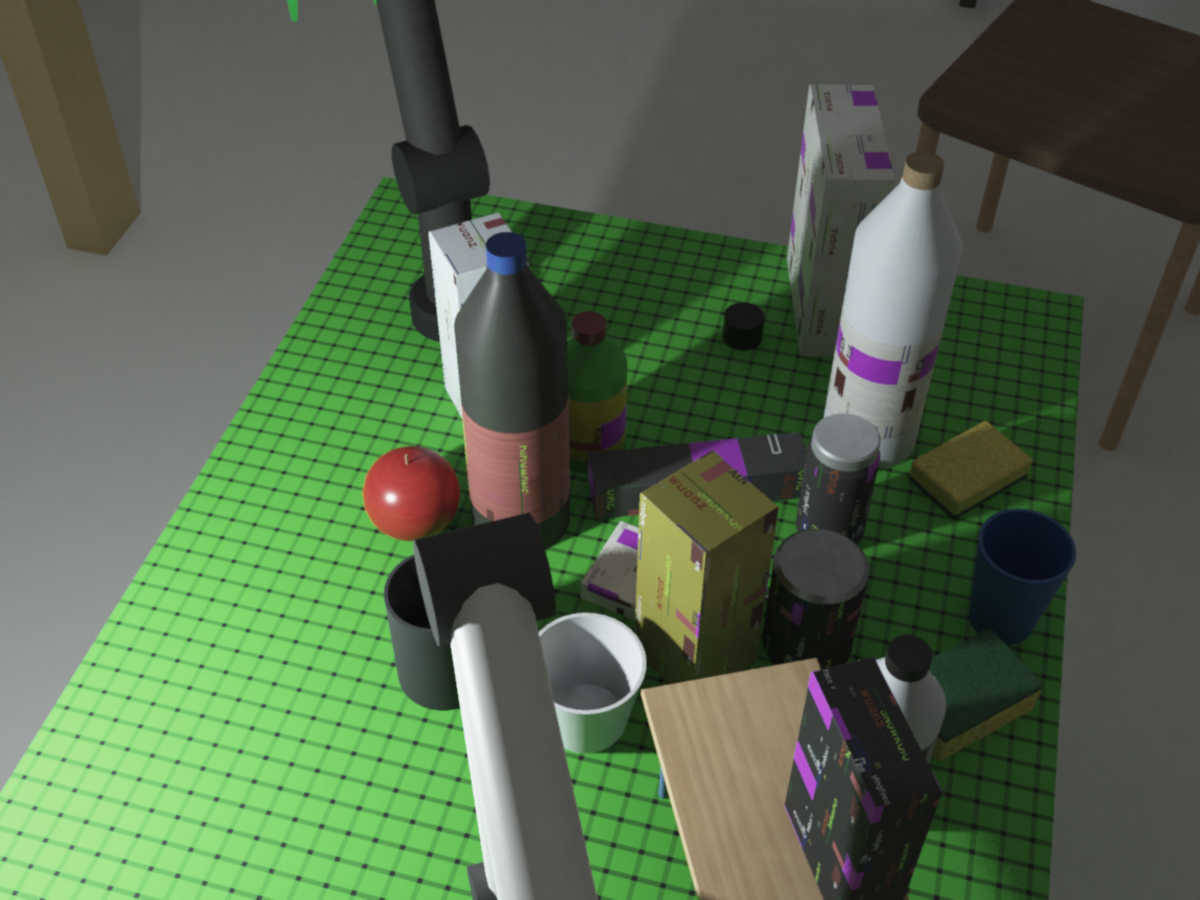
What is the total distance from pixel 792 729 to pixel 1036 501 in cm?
41.4

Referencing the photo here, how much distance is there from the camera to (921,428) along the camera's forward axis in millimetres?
1352

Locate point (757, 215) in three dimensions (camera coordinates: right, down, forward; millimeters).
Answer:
(283, -422, 2557)

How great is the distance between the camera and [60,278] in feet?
7.976

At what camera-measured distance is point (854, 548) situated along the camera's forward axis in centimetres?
111.1

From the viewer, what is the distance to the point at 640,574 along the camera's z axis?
3.609ft

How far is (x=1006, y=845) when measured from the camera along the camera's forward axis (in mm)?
1060

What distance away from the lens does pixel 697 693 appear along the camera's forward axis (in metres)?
1.026

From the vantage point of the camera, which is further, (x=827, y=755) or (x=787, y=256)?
(x=787, y=256)

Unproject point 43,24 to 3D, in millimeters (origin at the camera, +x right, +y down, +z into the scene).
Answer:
(-847, -648, 2165)

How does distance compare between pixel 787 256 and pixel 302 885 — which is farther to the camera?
pixel 787 256

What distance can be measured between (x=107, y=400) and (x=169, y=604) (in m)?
1.122

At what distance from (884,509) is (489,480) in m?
0.364

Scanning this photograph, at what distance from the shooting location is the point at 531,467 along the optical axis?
116.5 centimetres

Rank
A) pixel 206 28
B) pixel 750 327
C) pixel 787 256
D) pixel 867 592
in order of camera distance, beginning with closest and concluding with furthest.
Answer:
pixel 867 592 < pixel 750 327 < pixel 787 256 < pixel 206 28

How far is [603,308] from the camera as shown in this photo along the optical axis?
146.7 centimetres

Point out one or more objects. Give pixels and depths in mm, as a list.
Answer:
- jar (839,476): 1172 mm

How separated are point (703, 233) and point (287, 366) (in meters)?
0.472
